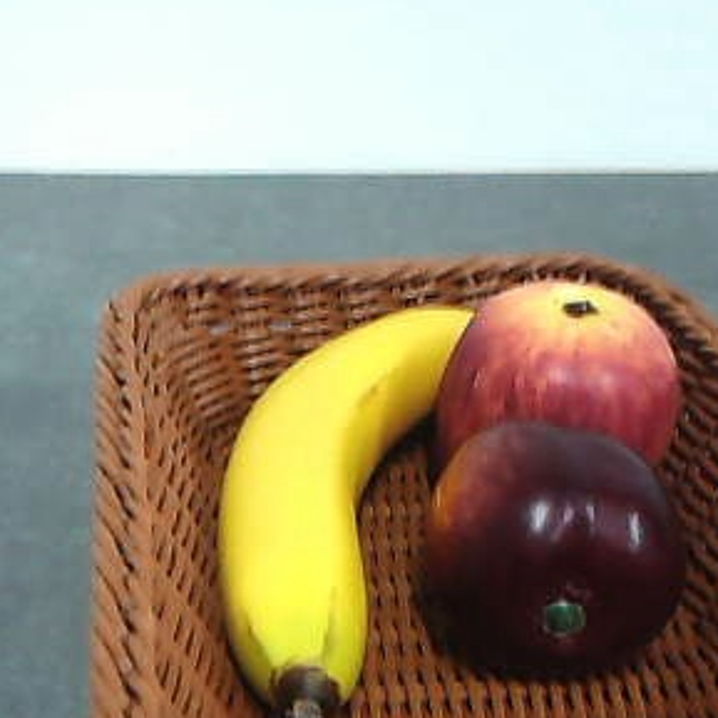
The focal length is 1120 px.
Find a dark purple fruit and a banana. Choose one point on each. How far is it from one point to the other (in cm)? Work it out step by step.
Dark purple fruit: at (557, 557), depth: about 27.2 cm
Banana: at (319, 428), depth: about 32.7 cm
Difference across the image: about 6.5 cm
Depth difference = 32.7 - 27.2 = 5.5 cm
Distance = sqrt(difference across the image^2 + depth difference^2) = sqrt(6.5^2 + 5.5^2) = 8.5 cm
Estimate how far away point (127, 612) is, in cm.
23.2
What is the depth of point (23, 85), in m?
0.66
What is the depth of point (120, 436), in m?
0.30
